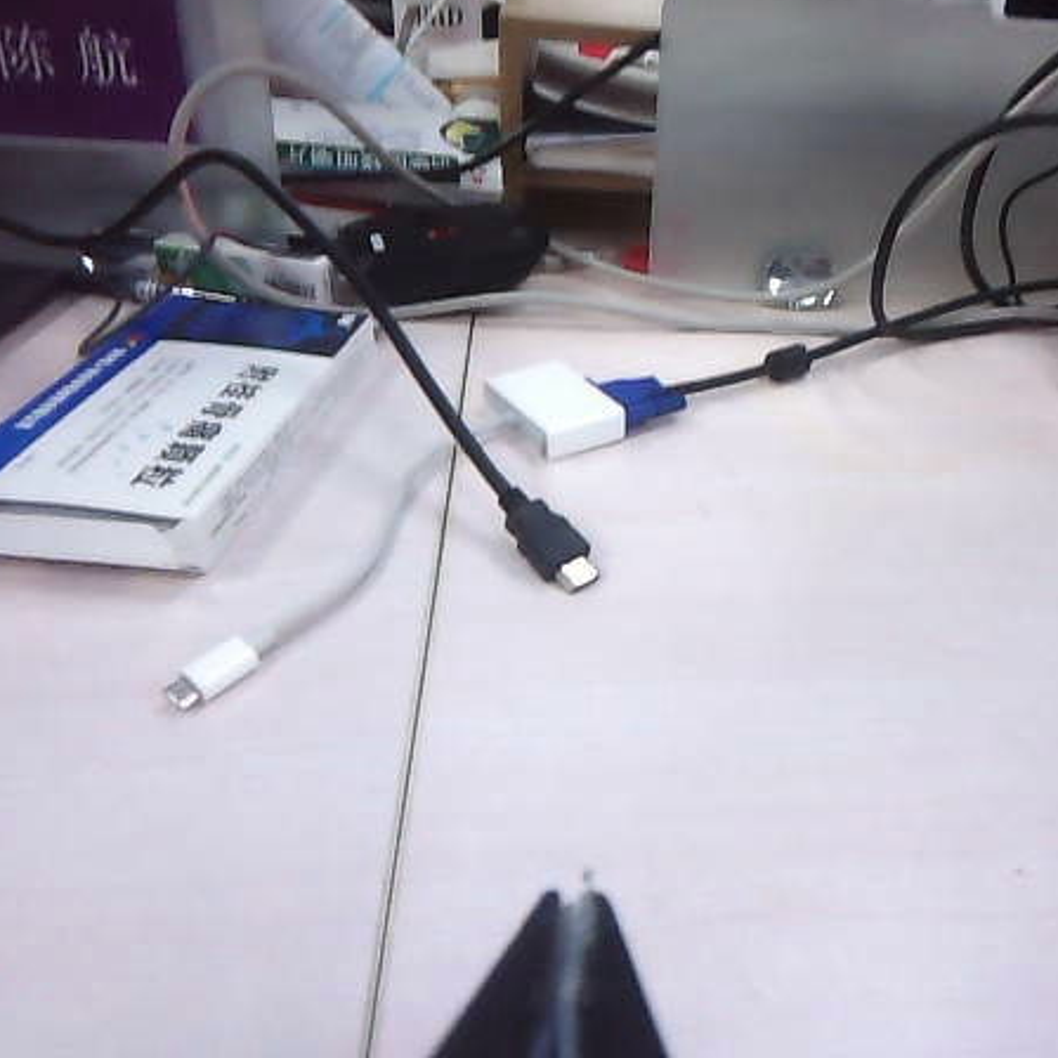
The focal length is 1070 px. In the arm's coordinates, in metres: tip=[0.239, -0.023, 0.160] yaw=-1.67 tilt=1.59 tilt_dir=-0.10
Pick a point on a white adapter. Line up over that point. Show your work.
White adapter: at (556, 409)
Where the gripper would land: below the image
Error right in the image ≈ -0.043 m
Error up in the image ≈ 0.361 m
Image right, in the arm's axes = (cos(yaw), sin(yaw)) = (cos(-1.67), sin(-1.67)) = (-0.099, -0.995)
Image up, in the arm's axes = (-sin(yaw), cos(yaw)) = (0.995, -0.099)
Move = error right × image right + error up × image up = -0.043 × (-0.099, -0.995) + 0.361 × (0.995, -0.099) = (0.363, 0.007) m
Target = tip + move = (0.239, -0.023) + (0.363, 0.007) = (0.602, -0.016) m
Length of the move = √(0.363² + 0.007²) = 0.363 m
Lined up already (within 0.02 m)? 0.363 ≥ 0.02, so no
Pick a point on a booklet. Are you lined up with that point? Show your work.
Booklet: at (140, 433)
Where the gripper would land: below the image
Error right in the image ≈ -0.188 m
Error up in the image ≈ 0.294 m
Image right, in the arm's axes = (cos(yaw), sin(yaw)) = (cos(-1.67), sin(-1.67)) = (-0.099, -0.995)
Image up, in the arm's axes = (-sin(yaw), cos(yaw)) = (0.995, -0.099)
Move = error right × image right + error up × image up = -0.188 × (-0.099, -0.995) + 0.294 × (0.995, -0.099) = (0.311, 0.158) m
Target = tip + move = (0.239, -0.023) + (0.311, 0.158) = (0.550, 0.135) m
Length of the move = √(0.311² + 0.158²) = 0.349 m
Lined up (within 0.02 m)? 0.349 ≥ 0.02, so no
